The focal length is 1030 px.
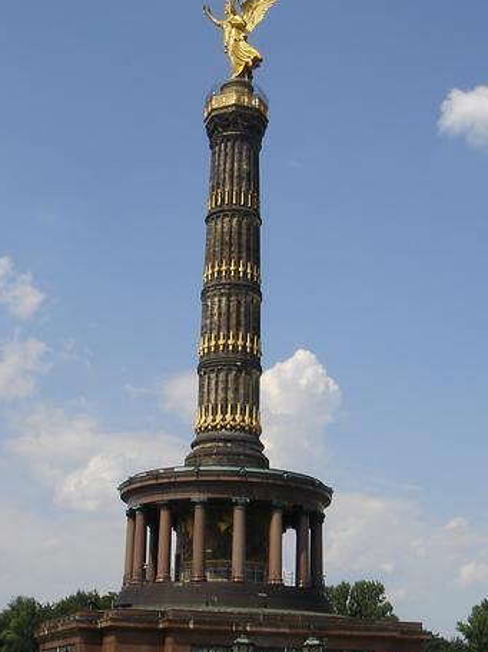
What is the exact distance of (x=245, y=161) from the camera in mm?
48054

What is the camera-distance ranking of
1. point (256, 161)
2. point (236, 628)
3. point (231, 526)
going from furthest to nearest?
point (256, 161) > point (231, 526) > point (236, 628)

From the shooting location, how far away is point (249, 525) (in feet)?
136

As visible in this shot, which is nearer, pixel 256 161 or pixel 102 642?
pixel 102 642

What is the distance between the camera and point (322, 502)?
43.4 metres

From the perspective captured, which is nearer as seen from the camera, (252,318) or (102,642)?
(102,642)

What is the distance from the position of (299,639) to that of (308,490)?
24.9ft

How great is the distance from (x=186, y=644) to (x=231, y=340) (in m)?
14.7

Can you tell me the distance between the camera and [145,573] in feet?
142

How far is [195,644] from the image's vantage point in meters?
34.8

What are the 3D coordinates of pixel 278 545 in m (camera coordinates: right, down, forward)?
(1.34, 8.56, 40.12)

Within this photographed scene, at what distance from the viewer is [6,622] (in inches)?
2644

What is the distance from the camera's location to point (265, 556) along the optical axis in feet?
135

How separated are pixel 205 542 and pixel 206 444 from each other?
4.82m

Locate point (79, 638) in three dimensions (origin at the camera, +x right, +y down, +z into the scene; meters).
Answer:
(-5.77, 10.94, 35.99)

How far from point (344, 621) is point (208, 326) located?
15.0 m

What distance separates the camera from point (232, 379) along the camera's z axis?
44.8 metres

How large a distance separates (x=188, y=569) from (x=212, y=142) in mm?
20150

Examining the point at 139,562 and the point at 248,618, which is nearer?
the point at 248,618

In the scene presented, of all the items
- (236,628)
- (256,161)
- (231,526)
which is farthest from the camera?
(256,161)

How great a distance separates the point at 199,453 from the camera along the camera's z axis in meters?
43.9

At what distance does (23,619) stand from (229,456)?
1080 inches

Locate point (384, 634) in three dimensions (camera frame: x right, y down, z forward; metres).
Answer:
(5.02, 11.01, 36.70)
